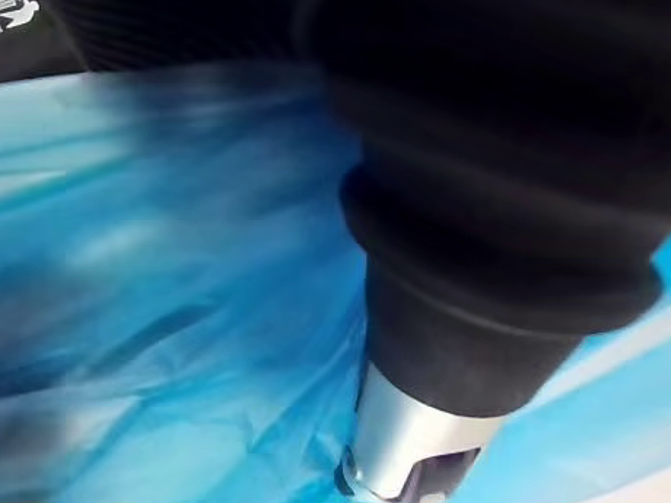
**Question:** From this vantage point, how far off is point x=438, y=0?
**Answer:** 3 in

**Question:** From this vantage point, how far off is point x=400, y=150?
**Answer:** 4 in

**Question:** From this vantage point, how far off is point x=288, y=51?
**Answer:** 5 in

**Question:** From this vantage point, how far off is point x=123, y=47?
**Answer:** 6 in

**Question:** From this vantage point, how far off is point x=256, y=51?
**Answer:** 5 in

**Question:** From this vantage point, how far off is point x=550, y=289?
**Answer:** 4 in

